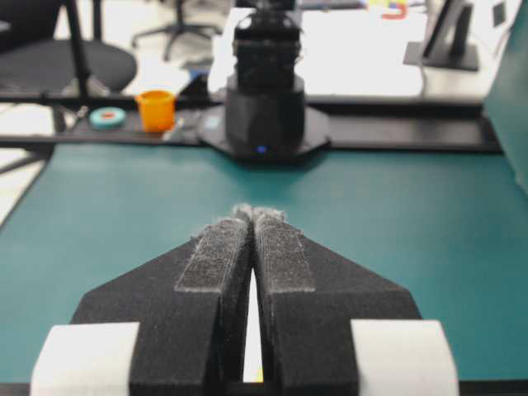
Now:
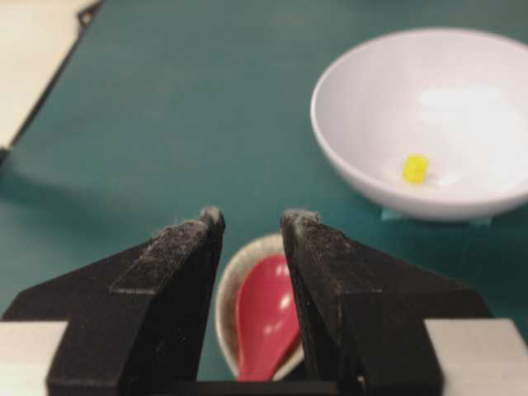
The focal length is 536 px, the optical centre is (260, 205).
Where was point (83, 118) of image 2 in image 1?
out of view
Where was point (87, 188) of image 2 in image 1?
out of view
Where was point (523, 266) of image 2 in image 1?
out of view
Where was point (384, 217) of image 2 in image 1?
out of view
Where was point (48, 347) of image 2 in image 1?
on the gripper
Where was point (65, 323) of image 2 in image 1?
on the gripper
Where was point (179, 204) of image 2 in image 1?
out of view
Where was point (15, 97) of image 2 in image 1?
out of view
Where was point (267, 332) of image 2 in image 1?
out of view
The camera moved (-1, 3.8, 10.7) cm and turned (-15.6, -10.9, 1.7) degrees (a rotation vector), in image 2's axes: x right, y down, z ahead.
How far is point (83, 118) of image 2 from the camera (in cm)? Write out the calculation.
Same point in image 1: out of view, so can't triangulate
Depth ≈ 46.1 cm
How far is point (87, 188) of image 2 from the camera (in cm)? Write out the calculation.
Same point in image 1: out of view, so can't triangulate
Depth ≈ 40.0 cm
